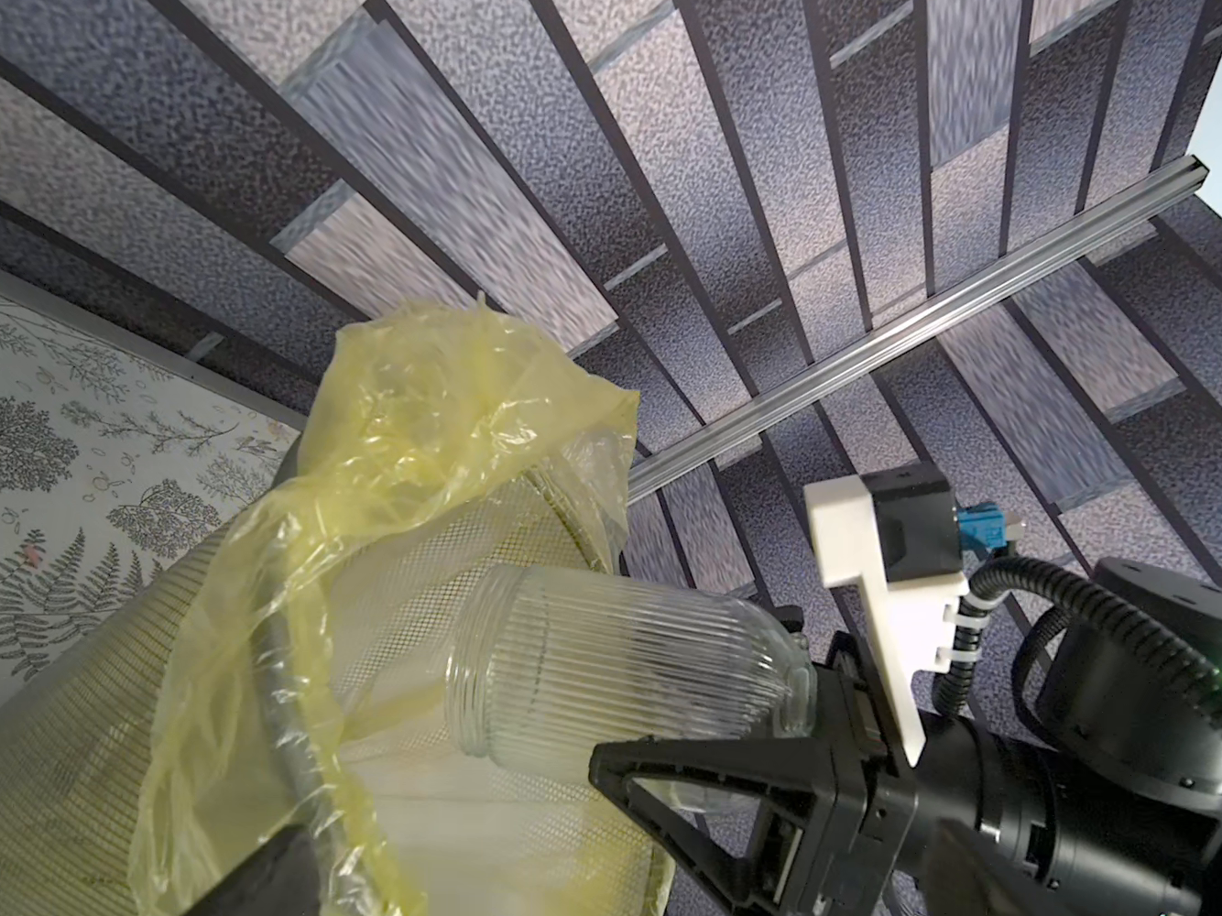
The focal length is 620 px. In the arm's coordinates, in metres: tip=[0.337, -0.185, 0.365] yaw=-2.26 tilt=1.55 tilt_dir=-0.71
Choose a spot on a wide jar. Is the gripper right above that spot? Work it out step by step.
Wide jar: at (609, 676)
Going straight down, the gripper lands: below the picture
Error right in the picture ≈ 0.065 m
Error up in the picture ≈ 0.117 m
Picture right, in the arm's axes = (cos(yaw), sin(yaw)) = (cos(-2.26), sin(-2.26)) = (-0.636, -0.772)
Picture up, in the arm's axes = (-sin(yaw), cos(yaw)) = (0.772, -0.636)
Move = error right × picture right + error up × picture up = 0.065 × (-0.636, -0.772) + 0.117 × (0.772, -0.636) = (0.049, -0.125) m
Target = tip + move = (0.337, -0.185) + (0.049, -0.125) = (0.386, -0.310) m
Distance to move = √(0.049² + (-0.125)²) = 0.134 m
Lined up (within 0.02 m)? 0.134 ≥ 0.02, so no
